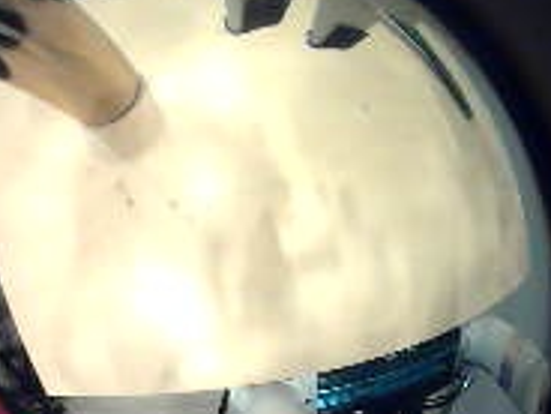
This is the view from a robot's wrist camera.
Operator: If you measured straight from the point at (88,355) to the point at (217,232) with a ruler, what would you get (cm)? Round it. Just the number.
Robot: 27
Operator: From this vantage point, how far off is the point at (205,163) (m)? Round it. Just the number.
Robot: 0.27
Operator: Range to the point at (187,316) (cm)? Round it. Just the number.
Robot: 24
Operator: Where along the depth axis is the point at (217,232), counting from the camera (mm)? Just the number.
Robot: 262
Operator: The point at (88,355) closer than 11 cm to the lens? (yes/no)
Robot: no
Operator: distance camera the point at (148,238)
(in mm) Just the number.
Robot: 245
